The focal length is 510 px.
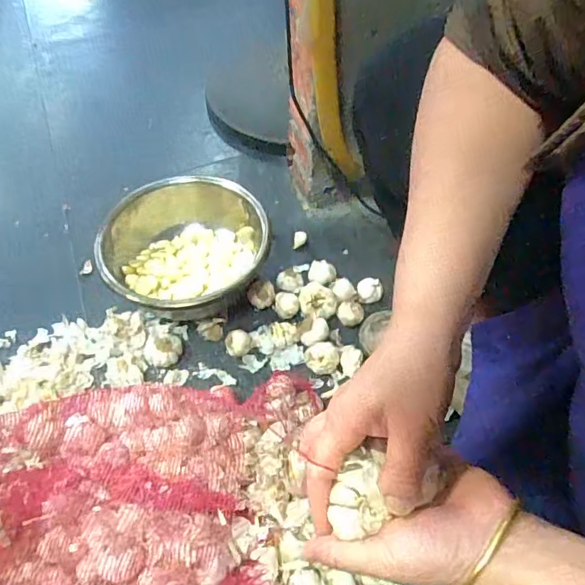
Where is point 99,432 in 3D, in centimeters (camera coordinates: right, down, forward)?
(-25.0, 18.2, 66.1)

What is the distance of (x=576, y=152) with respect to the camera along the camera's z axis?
0.244 meters

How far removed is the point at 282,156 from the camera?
3.451ft

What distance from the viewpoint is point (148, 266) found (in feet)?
2.810

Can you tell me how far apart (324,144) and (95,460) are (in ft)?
1.885

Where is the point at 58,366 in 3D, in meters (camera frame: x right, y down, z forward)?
(-0.345, 0.108, 0.749)

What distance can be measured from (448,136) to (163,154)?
116.9 cm

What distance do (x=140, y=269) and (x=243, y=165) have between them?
1.084 feet

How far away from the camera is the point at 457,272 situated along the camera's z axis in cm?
32.2

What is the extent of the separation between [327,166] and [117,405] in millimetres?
520

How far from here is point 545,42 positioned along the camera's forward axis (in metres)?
0.285

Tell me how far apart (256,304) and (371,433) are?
0.502 meters

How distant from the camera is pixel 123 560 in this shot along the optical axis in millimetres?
562

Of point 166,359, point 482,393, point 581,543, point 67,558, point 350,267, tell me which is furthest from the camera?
point 350,267

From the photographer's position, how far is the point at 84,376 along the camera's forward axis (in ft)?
2.492

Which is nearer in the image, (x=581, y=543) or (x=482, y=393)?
(x=581, y=543)

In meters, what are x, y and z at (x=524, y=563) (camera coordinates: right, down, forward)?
(0.124, 0.145, 0.273)

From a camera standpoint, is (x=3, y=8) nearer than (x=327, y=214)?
No

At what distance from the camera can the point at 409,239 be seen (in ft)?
1.099

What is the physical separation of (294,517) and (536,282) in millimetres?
388

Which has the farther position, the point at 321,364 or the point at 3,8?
the point at 3,8

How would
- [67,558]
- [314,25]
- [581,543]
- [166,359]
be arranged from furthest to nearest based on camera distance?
[166,359]
[314,25]
[67,558]
[581,543]

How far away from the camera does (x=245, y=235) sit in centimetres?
91.5
